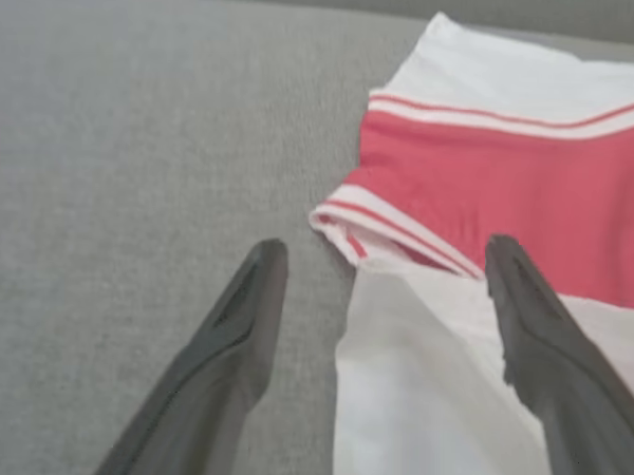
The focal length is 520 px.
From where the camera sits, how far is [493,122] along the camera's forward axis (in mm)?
222

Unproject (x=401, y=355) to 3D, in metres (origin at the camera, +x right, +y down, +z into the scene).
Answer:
(0.024, 0.033, 0.146)

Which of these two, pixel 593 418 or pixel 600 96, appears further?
pixel 600 96

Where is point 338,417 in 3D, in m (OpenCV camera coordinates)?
(0.006, 0.050, 0.148)

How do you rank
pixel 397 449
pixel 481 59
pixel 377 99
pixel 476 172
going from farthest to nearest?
1. pixel 481 59
2. pixel 377 99
3. pixel 476 172
4. pixel 397 449

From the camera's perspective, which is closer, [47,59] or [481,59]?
[47,59]

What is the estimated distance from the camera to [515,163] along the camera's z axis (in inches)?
8.20

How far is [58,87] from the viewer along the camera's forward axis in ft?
0.758

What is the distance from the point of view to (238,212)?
19.2cm

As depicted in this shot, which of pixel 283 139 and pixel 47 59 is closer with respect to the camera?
pixel 283 139

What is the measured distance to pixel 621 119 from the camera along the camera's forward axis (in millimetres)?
231

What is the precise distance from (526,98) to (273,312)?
218 mm

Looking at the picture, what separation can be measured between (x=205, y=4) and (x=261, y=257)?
0.238 m

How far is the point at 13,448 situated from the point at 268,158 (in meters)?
0.124

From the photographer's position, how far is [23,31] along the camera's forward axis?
258 mm

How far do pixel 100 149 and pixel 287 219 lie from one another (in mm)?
79

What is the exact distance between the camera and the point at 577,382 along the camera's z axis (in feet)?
0.228

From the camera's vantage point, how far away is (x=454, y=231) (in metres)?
0.186

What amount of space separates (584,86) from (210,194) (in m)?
0.209

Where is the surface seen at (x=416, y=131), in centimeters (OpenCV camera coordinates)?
(4.3, -4.6, 21.6)

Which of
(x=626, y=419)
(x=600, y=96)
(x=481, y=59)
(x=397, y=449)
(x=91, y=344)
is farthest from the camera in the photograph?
(x=481, y=59)

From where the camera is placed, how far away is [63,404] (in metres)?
0.151

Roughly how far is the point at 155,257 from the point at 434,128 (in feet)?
0.402
